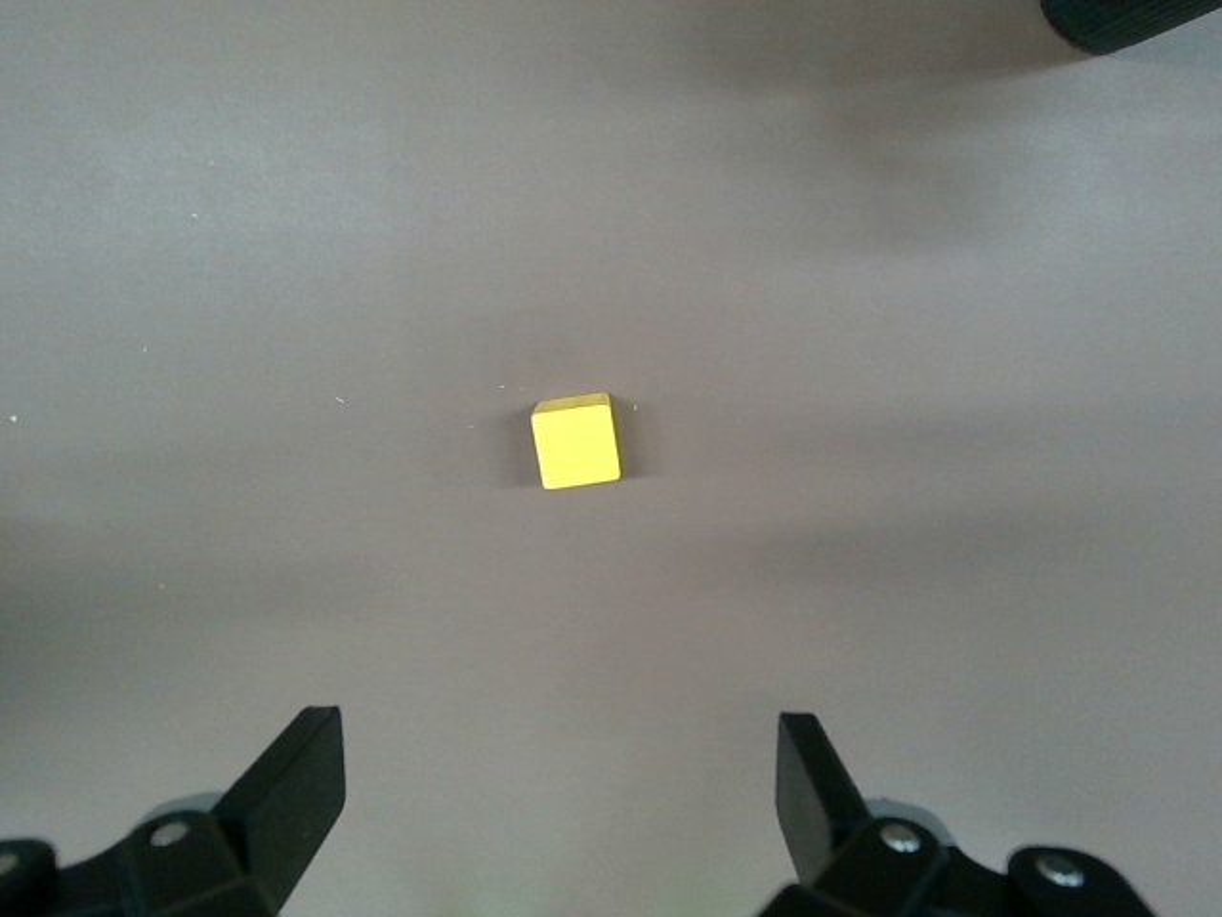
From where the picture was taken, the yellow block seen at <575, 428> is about 45.8 centimetres away.
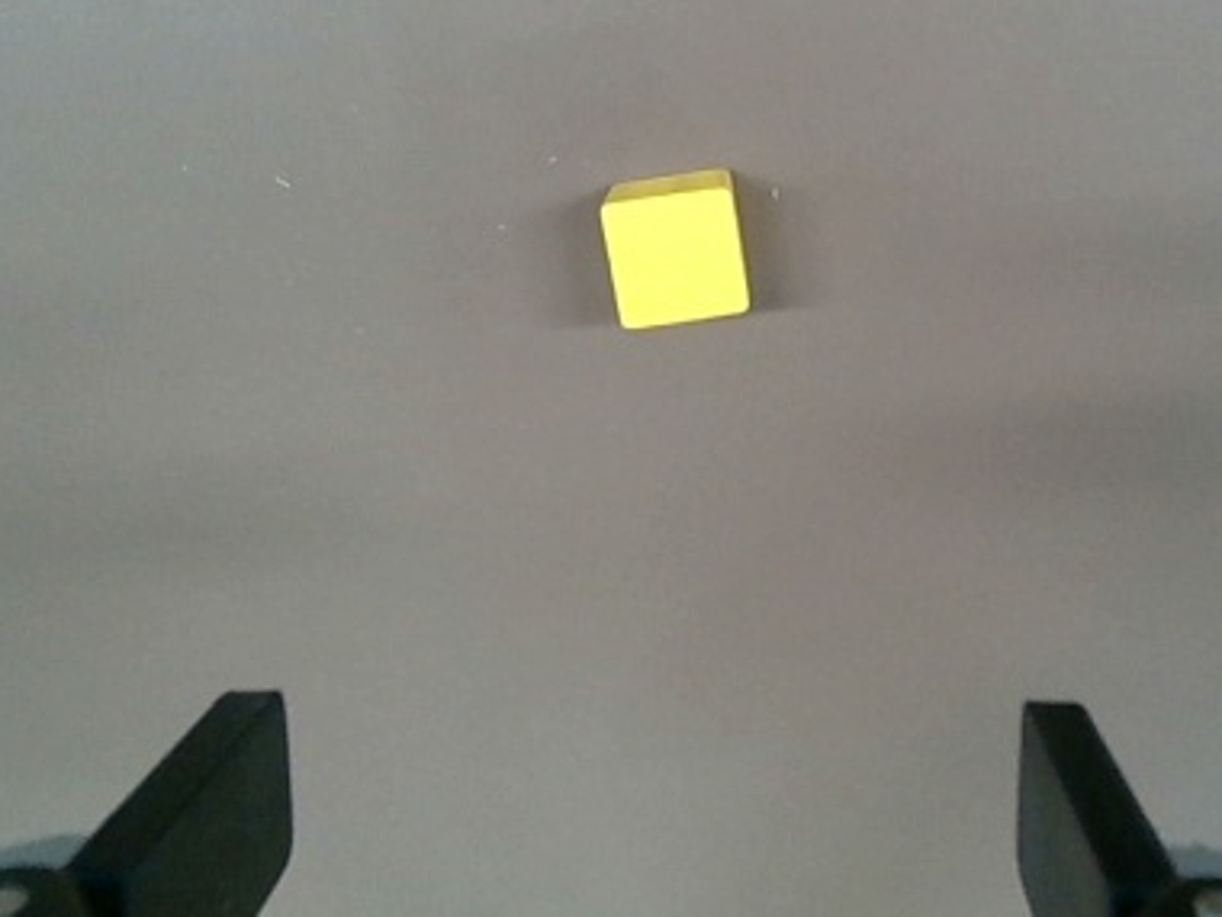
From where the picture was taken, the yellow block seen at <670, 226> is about 46.4 centimetres away.
